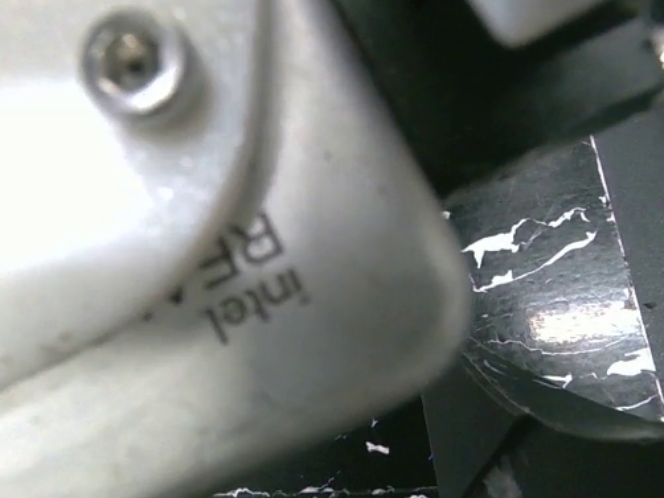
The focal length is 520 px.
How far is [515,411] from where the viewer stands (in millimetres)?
79

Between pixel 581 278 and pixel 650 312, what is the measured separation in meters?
0.029

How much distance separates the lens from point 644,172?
18.4cm

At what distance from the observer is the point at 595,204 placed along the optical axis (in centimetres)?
17.3

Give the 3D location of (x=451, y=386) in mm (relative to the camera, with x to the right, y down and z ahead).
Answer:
(26, 30, 111)

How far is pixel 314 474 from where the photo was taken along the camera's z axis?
18.4 centimetres

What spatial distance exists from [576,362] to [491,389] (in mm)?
90

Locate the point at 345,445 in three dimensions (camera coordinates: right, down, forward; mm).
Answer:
(5, 70, 183)

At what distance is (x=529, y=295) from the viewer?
0.174 metres

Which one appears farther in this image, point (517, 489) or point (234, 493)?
point (234, 493)

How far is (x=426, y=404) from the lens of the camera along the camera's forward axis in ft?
0.433

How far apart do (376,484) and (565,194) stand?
0.119 metres

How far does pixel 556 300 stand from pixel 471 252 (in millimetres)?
32

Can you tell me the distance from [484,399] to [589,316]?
98 millimetres

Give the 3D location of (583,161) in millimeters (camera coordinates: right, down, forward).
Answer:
(86, -30, 177)

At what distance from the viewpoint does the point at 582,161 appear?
178mm

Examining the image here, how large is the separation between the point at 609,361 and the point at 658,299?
3.2 cm

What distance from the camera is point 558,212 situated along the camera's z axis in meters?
0.177

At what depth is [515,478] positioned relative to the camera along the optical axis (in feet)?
0.238
